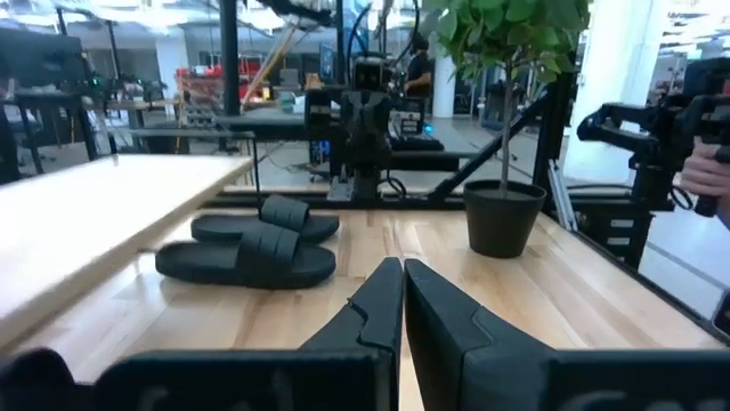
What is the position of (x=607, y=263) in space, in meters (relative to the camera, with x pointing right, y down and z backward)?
(0.381, 0.086, -0.584)

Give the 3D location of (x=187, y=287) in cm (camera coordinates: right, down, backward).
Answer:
(-24.3, 10.5, -49.4)

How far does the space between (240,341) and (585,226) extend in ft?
2.348

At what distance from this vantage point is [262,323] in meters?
0.421

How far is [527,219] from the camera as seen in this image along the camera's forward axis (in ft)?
1.871

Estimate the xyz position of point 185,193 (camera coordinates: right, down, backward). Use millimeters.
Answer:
(-195, -17, -393)

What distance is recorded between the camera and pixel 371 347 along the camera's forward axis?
0.191 ft

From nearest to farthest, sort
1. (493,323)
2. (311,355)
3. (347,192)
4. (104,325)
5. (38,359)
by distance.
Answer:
(311,355) < (493,323) < (38,359) < (104,325) < (347,192)

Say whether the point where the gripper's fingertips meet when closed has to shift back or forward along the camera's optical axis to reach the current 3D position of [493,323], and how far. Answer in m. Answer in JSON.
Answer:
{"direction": "back", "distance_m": 0.043}

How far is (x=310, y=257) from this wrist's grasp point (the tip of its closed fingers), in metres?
0.405

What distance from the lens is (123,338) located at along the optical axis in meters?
0.395

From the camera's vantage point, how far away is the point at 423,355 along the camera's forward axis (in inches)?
3.18

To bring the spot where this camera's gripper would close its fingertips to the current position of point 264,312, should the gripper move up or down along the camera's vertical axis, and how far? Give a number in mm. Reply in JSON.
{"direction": "down", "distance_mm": 105}

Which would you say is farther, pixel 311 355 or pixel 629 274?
pixel 629 274

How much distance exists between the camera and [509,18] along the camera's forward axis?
1.530 ft

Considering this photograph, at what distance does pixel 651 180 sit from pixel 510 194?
0.953ft

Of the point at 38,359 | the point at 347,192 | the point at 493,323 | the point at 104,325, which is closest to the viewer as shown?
the point at 493,323

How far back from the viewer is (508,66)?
53.4 centimetres

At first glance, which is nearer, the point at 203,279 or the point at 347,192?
the point at 203,279

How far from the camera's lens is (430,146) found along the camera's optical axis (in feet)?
3.782

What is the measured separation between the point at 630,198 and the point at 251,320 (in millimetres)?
779

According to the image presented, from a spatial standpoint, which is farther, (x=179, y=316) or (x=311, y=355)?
(x=179, y=316)

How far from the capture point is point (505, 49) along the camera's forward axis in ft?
1.693

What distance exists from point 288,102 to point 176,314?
3.576ft

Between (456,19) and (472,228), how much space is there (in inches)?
12.44

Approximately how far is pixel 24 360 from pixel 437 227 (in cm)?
58.9

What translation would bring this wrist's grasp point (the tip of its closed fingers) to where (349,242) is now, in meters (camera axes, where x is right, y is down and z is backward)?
(-0.042, 0.039, -0.528)
